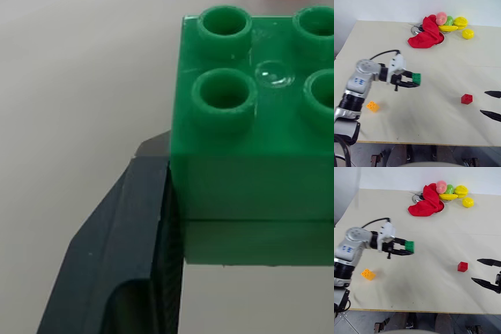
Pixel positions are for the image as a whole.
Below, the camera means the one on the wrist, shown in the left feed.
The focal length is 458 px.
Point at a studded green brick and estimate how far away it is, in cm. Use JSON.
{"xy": [275, 112], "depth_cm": 7.3}
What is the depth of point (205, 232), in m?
0.083
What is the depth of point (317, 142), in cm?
6.9
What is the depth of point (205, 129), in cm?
7.0
